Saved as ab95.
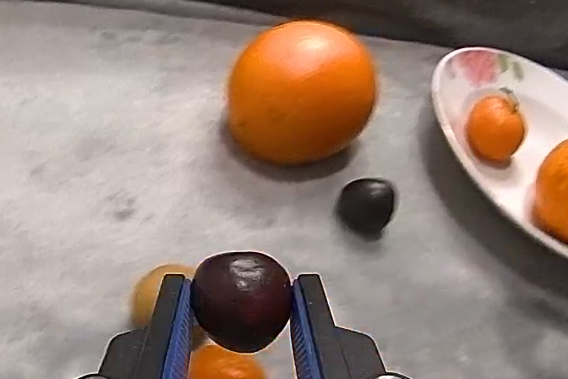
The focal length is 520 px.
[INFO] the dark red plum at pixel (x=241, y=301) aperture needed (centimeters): 2.3
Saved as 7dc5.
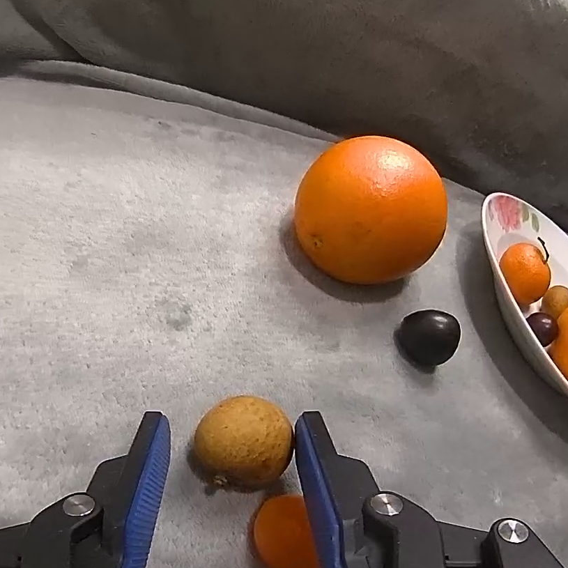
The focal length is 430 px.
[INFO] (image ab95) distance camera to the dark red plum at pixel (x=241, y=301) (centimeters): 11.0
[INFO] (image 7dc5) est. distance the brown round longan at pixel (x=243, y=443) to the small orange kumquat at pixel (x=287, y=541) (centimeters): 3.0
